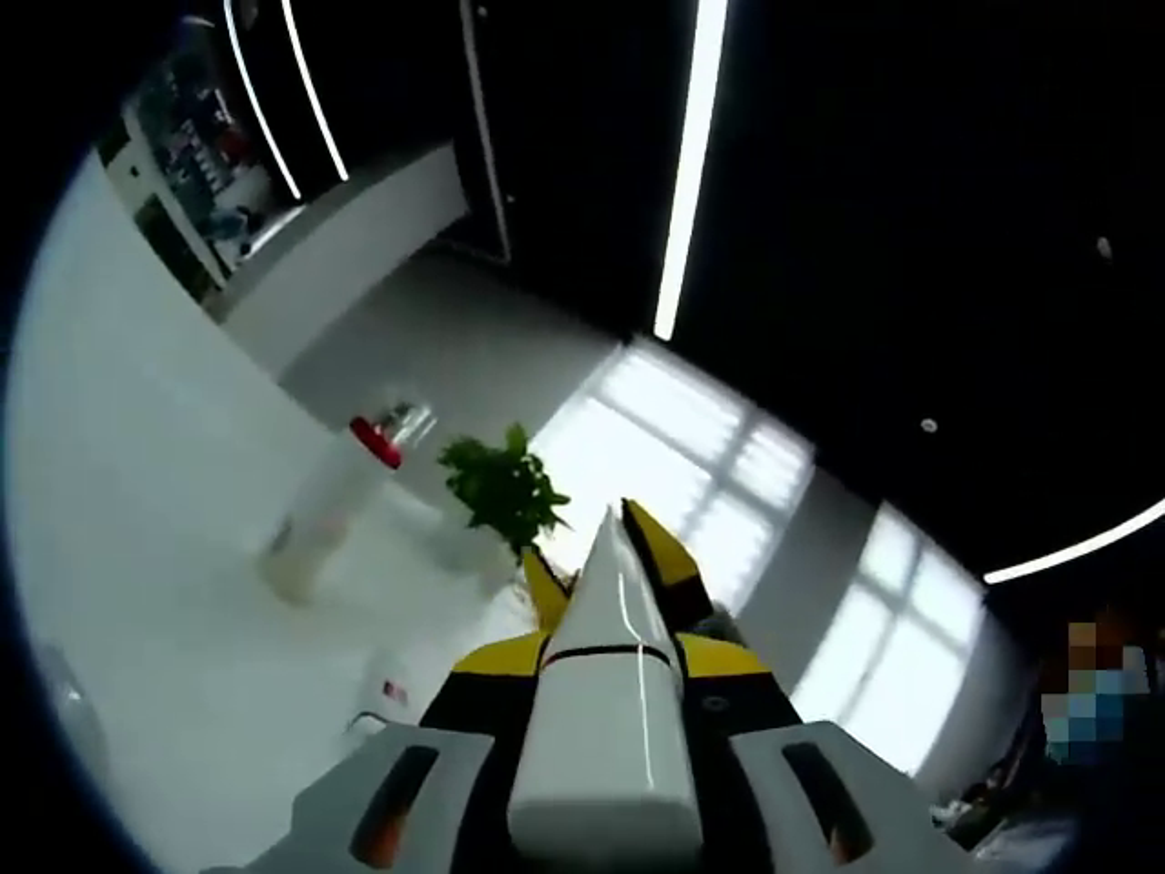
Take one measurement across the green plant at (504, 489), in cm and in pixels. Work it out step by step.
True size ≈ 30.6 cm
Edge pixels: (472, 437), (534, 538)
Size in the image = √((534 - 472)² + (538 - 437)²) = 119 px
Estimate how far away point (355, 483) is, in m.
0.21
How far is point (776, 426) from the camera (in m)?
2.67
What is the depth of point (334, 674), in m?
0.16
